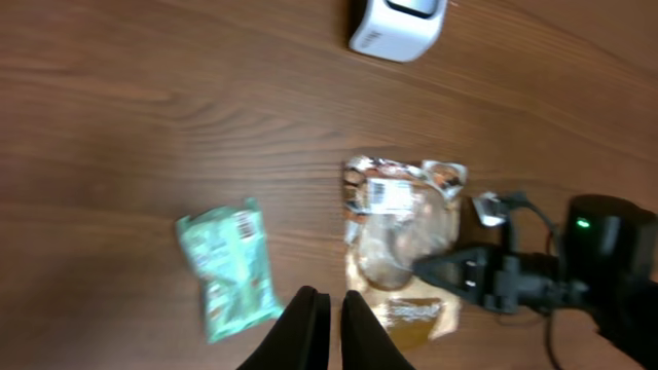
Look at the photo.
The real-world distance between the surface at (44, 283) and the surface at (569, 106) is approximately 73cm.
Of the surface at (269, 281) and the surface at (569, 106), the one sitting further away is the surface at (569, 106).
The surface at (52, 298) has a depth from the camera of 29cm.
The surface at (207, 153) appears at a camera distance of 34cm.
The distance between the lens and the surface at (276, 272) is 36cm.
